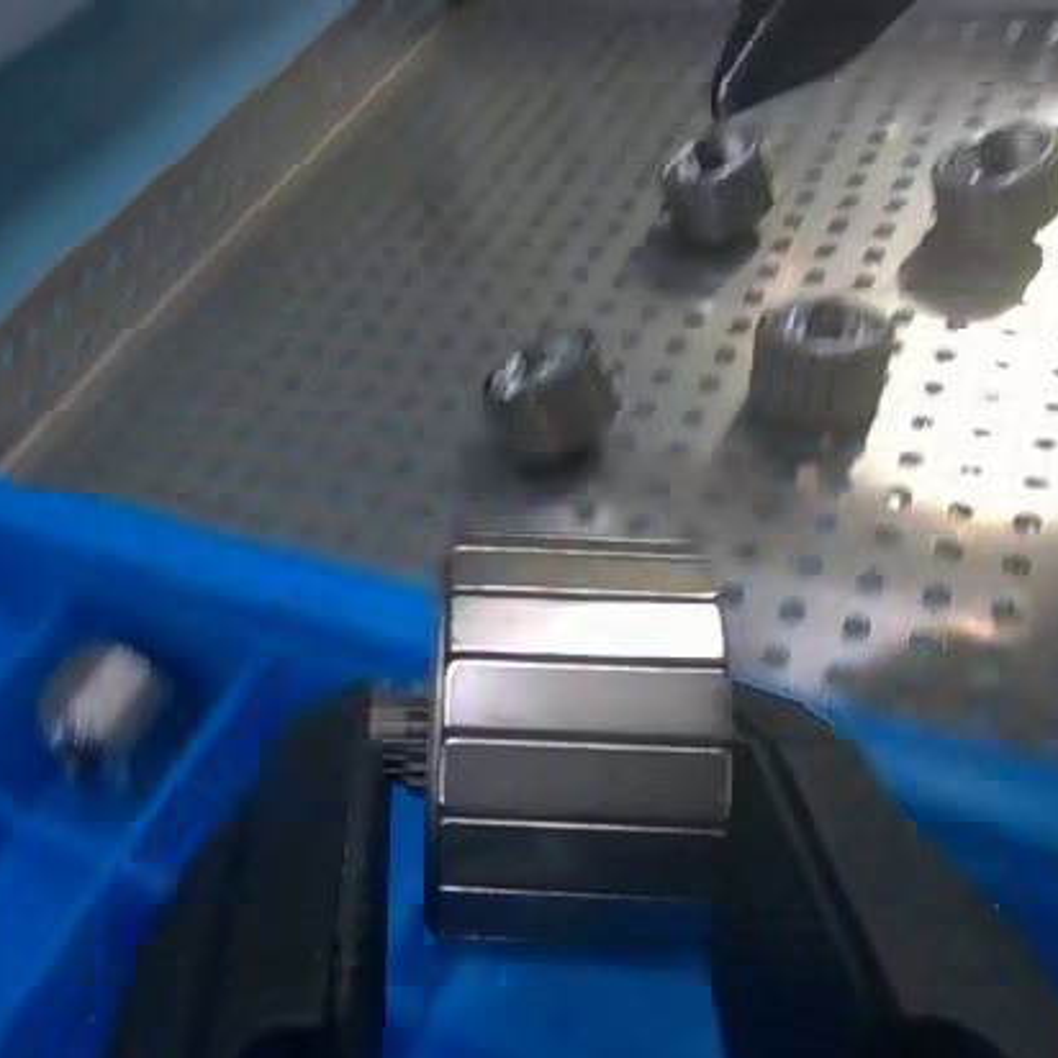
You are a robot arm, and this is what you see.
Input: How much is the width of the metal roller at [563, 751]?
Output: roughly 2.9 cm
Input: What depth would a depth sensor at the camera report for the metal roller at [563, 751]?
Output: Close to 7.8 cm.
